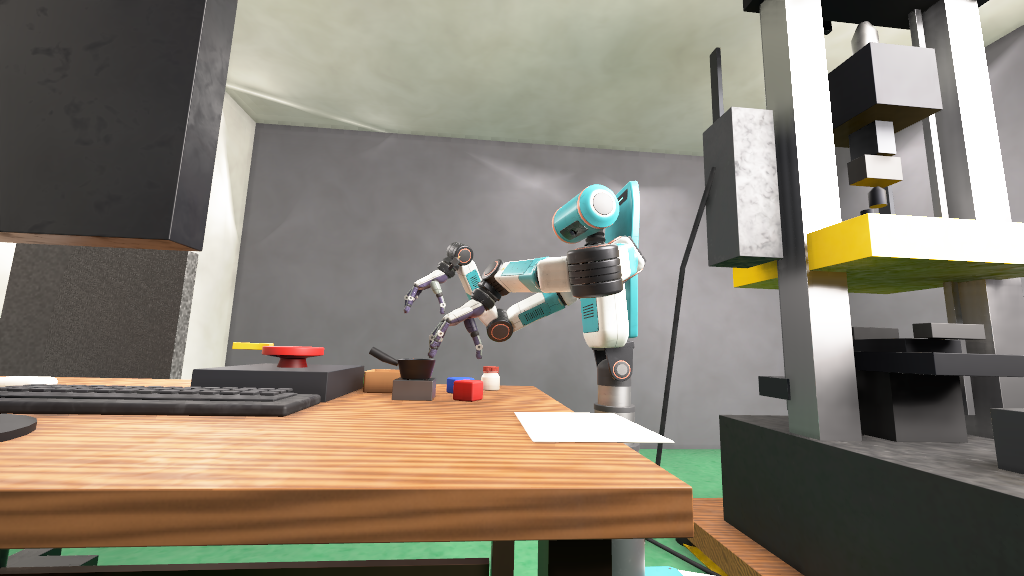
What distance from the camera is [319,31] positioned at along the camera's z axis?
107.65 inches

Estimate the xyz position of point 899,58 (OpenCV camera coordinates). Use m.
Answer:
(1.504, -0.891, 1.575)

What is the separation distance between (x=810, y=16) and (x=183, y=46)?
214.6 cm

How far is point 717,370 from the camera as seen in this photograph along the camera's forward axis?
4.000 metres

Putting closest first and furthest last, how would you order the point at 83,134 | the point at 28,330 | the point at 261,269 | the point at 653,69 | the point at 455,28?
the point at 83,134 < the point at 28,330 < the point at 455,28 < the point at 653,69 < the point at 261,269

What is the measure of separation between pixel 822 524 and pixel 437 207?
3.517m

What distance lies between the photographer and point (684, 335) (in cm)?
401.8

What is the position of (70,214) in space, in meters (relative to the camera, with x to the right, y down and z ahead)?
(-0.590, -0.098, 0.543)

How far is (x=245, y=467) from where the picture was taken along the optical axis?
0.447m

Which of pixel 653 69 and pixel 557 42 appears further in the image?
pixel 653 69

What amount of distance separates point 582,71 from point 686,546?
307.8cm

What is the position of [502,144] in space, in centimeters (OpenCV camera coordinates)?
(-9.6, -145.6, 411.8)

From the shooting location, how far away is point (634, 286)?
117.3 cm

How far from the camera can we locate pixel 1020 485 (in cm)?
95.7

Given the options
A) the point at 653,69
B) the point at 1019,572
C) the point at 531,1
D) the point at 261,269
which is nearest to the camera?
the point at 1019,572

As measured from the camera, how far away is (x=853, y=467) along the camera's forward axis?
1.251 meters

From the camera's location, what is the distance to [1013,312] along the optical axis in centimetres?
155.5

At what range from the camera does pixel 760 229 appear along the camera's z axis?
157.8 centimetres

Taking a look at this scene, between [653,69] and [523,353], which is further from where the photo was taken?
[523,353]

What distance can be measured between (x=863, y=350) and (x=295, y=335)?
3924 millimetres

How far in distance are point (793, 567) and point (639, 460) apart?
1.493 meters

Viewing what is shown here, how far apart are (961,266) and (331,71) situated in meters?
3.758

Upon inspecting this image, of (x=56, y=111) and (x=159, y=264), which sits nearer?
(x=56, y=111)
